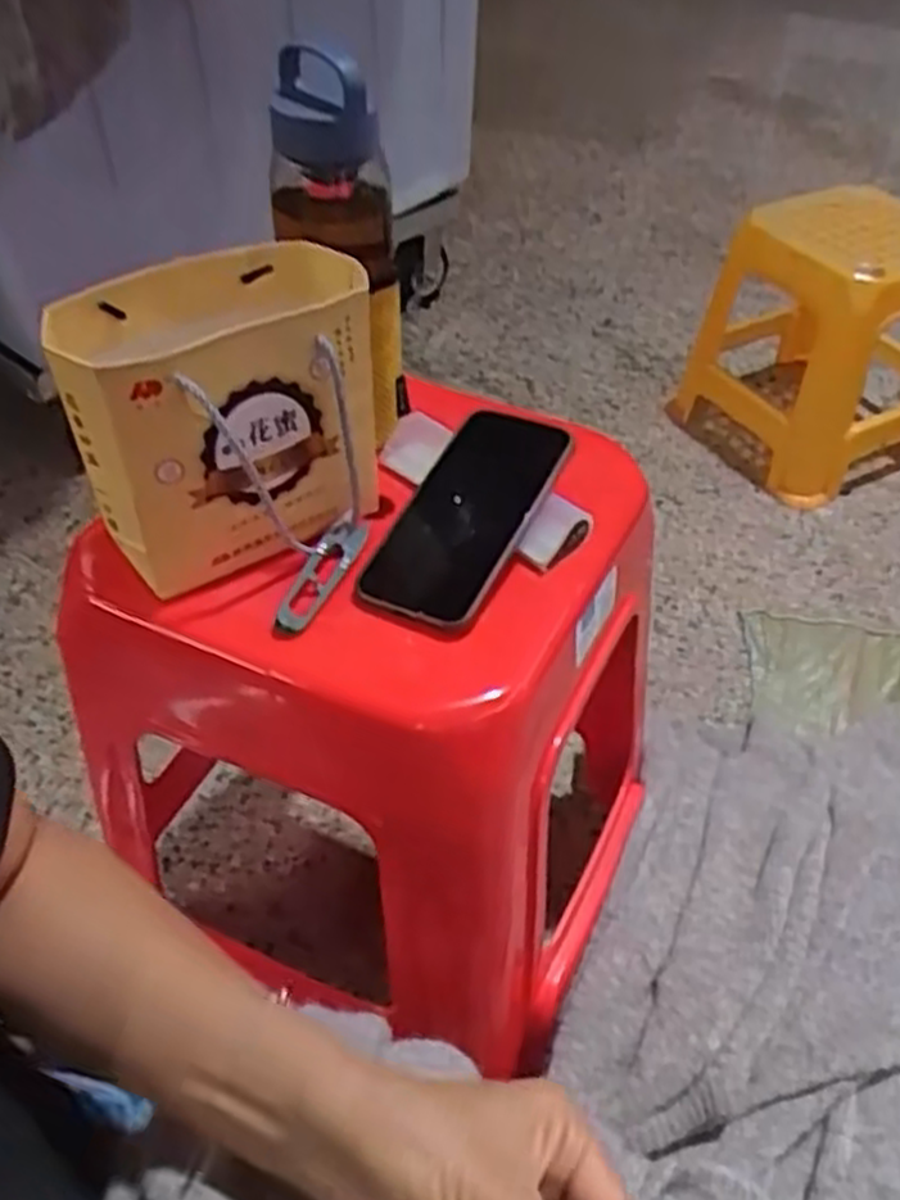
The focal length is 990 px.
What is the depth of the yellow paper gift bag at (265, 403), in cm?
56.7
